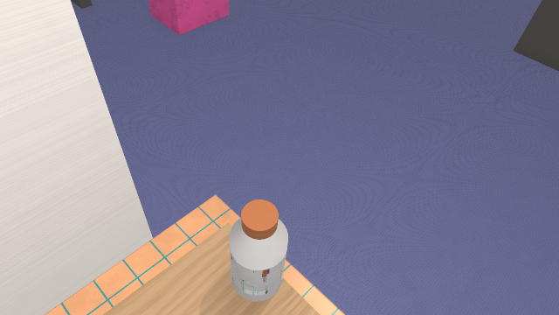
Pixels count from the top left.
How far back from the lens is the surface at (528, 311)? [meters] roughly 1.276 m
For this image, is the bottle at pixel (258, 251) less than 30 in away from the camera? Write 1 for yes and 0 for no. 1
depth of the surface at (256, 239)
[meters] roughly 0.312 m
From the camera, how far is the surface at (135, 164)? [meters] roughly 1.583 m
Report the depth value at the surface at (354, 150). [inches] roughly 67.6 in
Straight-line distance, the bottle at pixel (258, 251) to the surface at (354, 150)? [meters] roughly 1.447 m
